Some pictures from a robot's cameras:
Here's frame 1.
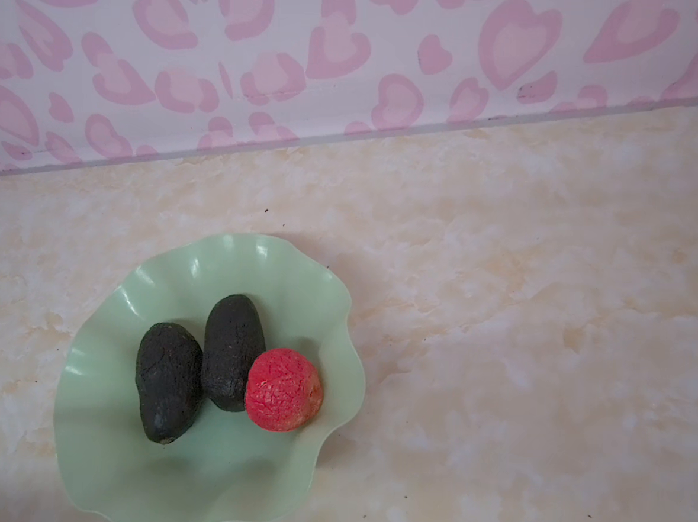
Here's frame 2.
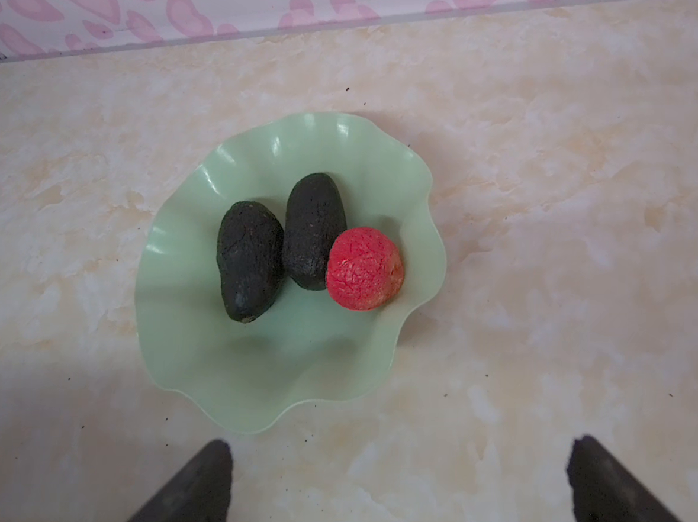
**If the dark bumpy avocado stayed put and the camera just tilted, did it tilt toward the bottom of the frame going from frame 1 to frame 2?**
Yes

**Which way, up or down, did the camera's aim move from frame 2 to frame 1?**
Up

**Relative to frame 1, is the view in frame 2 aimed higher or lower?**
Lower

